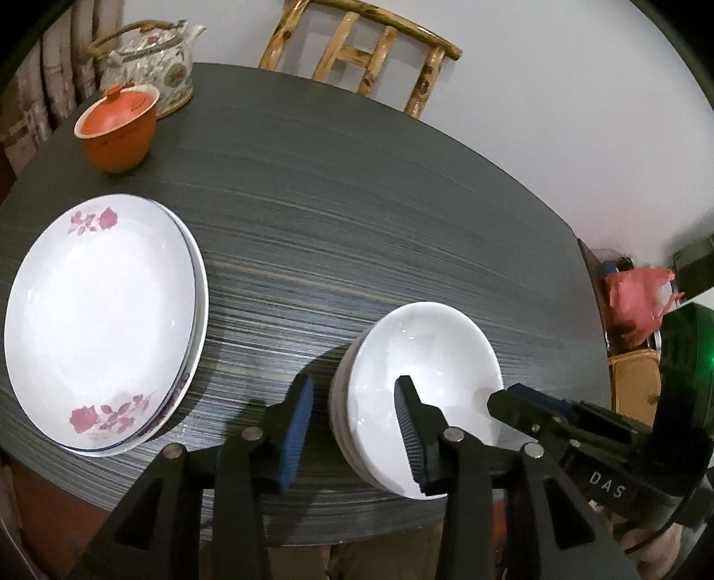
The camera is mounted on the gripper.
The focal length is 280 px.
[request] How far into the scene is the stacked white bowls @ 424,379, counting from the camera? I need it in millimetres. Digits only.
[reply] 171
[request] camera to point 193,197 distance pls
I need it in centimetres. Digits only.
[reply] 20.1
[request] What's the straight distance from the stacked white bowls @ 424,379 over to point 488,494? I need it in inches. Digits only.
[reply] 4.8
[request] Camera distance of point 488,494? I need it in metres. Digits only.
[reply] 0.050
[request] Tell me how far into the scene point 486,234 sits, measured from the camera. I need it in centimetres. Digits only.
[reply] 35.3
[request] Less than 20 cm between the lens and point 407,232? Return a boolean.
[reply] False
